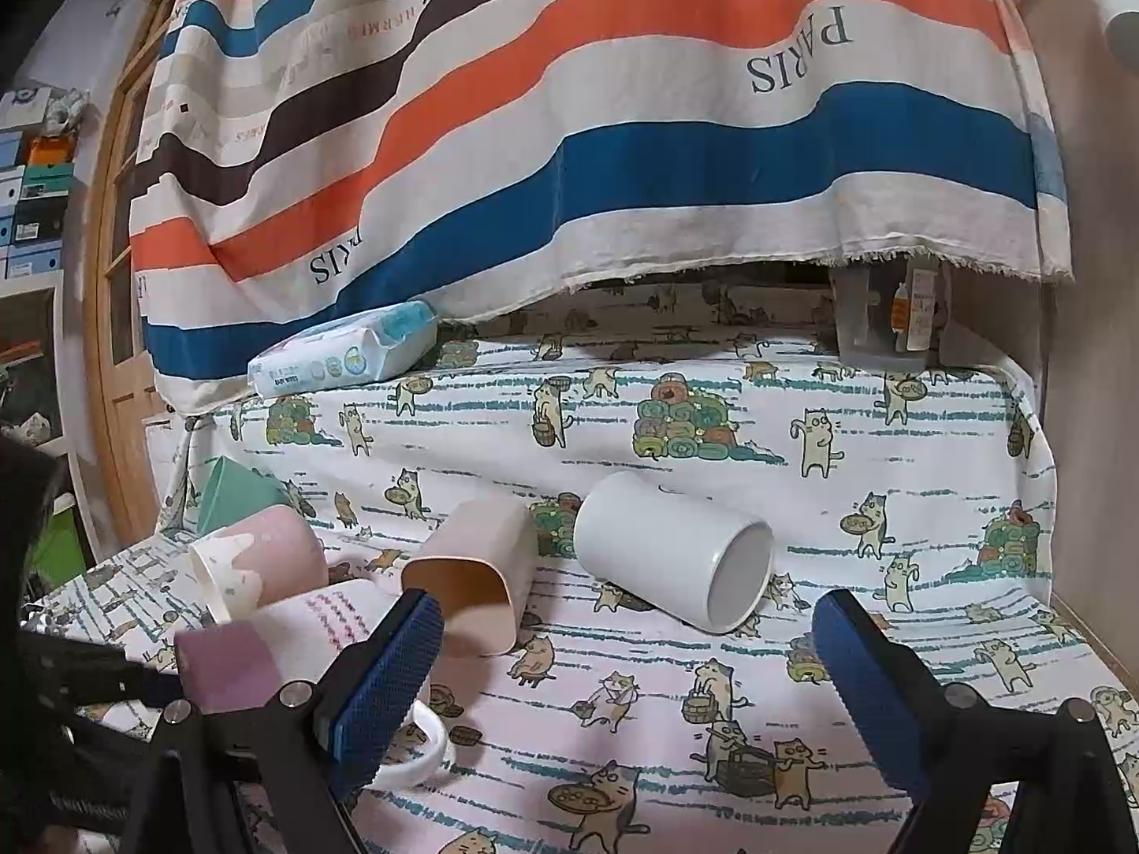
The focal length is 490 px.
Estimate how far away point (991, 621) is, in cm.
26.5
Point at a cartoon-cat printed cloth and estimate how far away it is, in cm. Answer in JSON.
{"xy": [649, 780], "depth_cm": 17.8}
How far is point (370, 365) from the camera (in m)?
0.39
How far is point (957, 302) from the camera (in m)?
0.37
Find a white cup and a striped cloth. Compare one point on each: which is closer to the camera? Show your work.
White cup: at (692, 556), depth ≈ 26.6 cm
Striped cloth: at (473, 119), depth ≈ 33.3 cm
Compare the depths: 26.6 < 33.3
Answer: white cup
